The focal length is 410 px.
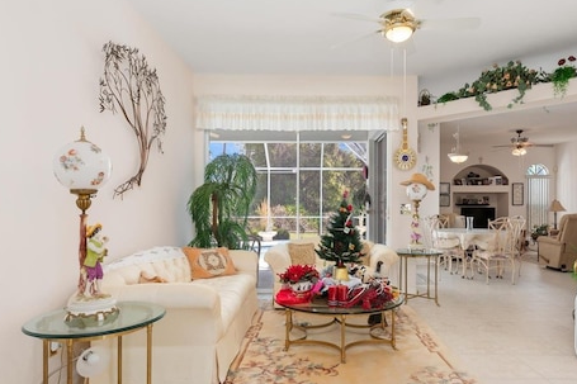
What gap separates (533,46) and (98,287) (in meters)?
5.16

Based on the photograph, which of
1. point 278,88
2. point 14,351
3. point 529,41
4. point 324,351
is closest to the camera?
point 14,351

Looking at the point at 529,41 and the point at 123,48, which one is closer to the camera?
the point at 123,48

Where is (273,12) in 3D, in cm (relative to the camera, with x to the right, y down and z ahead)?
(-13, -173, 406)

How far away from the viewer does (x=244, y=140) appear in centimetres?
710

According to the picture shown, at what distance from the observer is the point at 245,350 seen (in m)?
3.52

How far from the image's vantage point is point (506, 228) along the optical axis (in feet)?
21.2

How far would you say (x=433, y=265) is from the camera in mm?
7346

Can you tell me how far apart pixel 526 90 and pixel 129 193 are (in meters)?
4.68

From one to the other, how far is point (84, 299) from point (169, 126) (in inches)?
121

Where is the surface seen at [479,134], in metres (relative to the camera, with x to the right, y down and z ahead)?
(4.56, -1.35, 9.44)

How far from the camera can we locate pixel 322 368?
3.09 m

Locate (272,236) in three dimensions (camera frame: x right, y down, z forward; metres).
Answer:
(-0.25, 0.73, 6.73)

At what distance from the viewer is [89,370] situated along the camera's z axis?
235cm

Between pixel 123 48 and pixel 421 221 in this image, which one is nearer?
pixel 123 48

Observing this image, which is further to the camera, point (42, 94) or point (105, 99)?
point (105, 99)

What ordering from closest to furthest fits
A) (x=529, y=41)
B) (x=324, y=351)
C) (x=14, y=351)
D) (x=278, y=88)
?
1. (x=14, y=351)
2. (x=324, y=351)
3. (x=529, y=41)
4. (x=278, y=88)

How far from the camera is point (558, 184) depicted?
1045cm

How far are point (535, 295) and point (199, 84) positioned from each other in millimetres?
5497

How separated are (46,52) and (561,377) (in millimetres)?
4153

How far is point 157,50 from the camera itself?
15.4ft

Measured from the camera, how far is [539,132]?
8.96 metres

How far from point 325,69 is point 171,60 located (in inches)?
76.9
